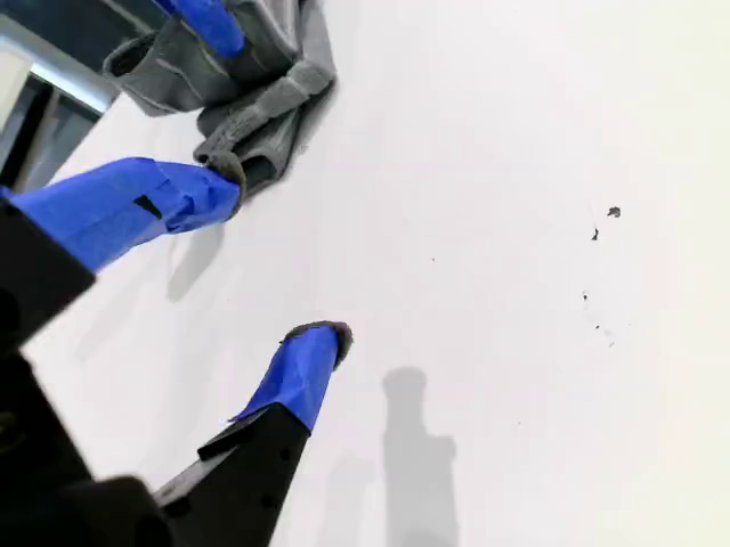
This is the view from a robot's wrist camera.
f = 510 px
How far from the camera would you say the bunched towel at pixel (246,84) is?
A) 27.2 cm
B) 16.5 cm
A)
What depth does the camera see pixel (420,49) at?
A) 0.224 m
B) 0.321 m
A)
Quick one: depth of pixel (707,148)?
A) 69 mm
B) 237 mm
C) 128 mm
C)
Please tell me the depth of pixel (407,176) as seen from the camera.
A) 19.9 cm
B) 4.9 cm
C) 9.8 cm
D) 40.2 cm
A)
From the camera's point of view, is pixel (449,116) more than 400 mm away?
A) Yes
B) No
B)
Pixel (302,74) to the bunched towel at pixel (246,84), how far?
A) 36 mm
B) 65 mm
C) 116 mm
A)
